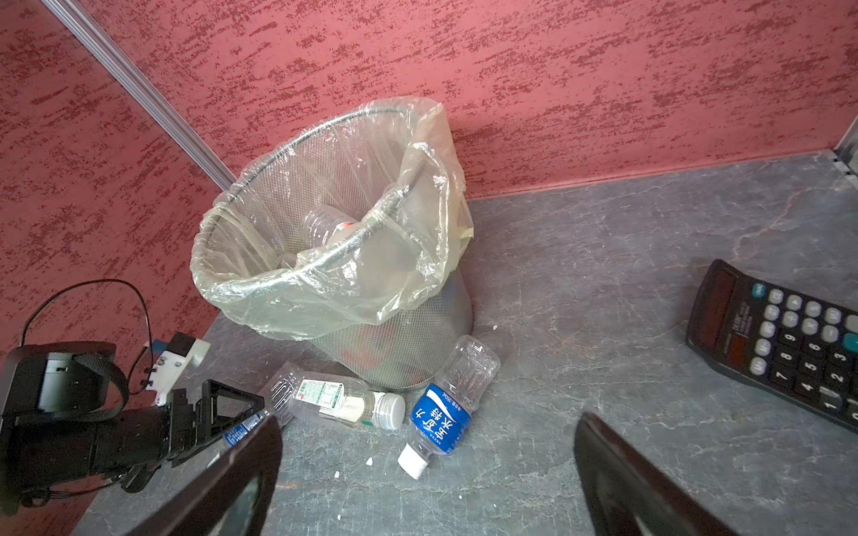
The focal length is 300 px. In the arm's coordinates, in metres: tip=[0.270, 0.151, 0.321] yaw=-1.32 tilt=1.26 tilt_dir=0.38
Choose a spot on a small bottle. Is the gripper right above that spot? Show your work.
Small bottle: at (445, 408)
Where the gripper would land: (536, 525)
Offset right in the picture ≈ -0.069 m
Offset up in the picture ≈ 0.095 m
Picture right, in the arm's axes = (cos(yaw), sin(yaw)) = (cos(-1.32), sin(-1.32)) = (0.248, -0.969)
Picture up, in the arm's axes = (-sin(yaw), cos(yaw)) = (0.969, 0.248)
Move = offset right × picture right + offset up × picture up = -0.069 × (0.248, -0.969) + 0.095 × (0.969, 0.248) = (0.075, 0.090) m
New position = tip + move = (0.270, 0.151) + (0.075, 0.090) = (0.345, 0.241) m
Distance to move = √(0.075² + 0.090²) = 0.117 m
Lined up (within 0.02 m)? 0.117 ≥ 0.02, so no
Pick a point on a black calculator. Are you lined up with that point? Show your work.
Black calculator: at (775, 337)
Where the gripper would land: (536, 525)
Offset right in the picture ≈ 0.275 m
Offset up in the picture ≈ 0.128 m
Picture right, in the arm's axes = (cos(yaw), sin(yaw)) = (cos(-1.32), sin(-1.32)) = (0.248, -0.969)
Picture up, in the arm's axes = (-sin(yaw), cos(yaw)) = (0.969, 0.248)
Move = offset right × picture right + offset up × picture up = 0.275 × (0.248, -0.969) + 0.128 × (0.969, 0.248) = (0.192, -0.235) m
New position = tip + move = (0.270, 0.151) + (0.192, -0.235) = (0.462, -0.084) m
Distance to move = √(0.192² + (-0.235)²) = 0.303 m
Lined up (within 0.02 m)? 0.303 ≥ 0.02, so no
